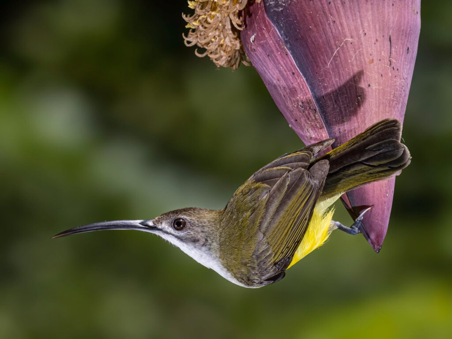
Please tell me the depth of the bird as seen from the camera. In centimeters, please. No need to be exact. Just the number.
33
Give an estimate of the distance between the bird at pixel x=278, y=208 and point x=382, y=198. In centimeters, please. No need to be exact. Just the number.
4
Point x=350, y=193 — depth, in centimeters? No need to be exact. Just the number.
33
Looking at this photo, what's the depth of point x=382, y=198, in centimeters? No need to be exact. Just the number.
32
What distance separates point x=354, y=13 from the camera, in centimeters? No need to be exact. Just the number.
33
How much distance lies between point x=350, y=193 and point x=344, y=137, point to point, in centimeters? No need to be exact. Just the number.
2
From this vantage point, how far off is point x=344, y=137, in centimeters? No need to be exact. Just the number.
33
